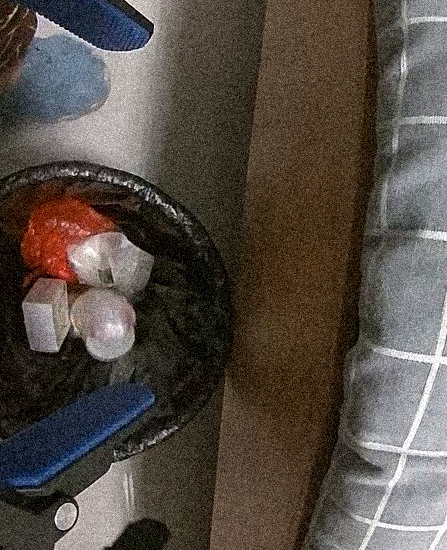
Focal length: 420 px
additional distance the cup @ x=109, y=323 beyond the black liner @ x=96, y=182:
14.5 centimeters.
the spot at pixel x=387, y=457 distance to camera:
16.6 centimeters.
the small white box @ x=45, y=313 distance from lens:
46.0 centimeters.
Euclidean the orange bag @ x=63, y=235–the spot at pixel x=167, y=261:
13.3 centimeters.
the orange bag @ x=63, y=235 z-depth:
45.9 centimeters.
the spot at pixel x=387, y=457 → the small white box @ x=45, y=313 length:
40.8 centimeters.
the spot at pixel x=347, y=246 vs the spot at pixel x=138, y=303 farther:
The spot at pixel x=138, y=303.
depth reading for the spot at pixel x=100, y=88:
51.1 centimeters.
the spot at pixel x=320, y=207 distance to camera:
24.5 centimeters.
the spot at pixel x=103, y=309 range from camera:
46.9 centimeters.
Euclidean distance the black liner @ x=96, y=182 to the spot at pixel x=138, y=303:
23.7 centimeters.
